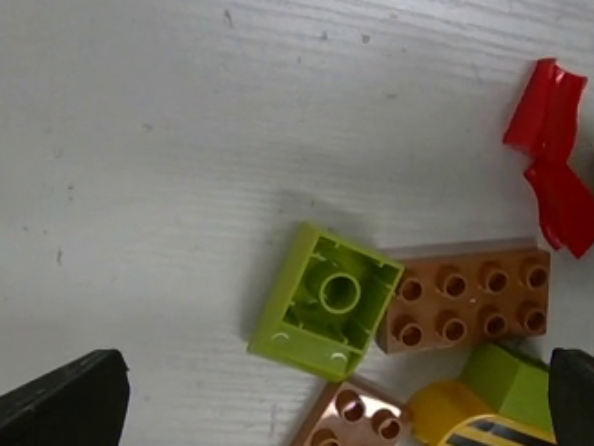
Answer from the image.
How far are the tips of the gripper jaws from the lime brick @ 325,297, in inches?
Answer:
3.1 in
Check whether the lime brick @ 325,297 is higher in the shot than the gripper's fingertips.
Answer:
yes
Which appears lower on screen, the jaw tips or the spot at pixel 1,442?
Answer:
the spot at pixel 1,442
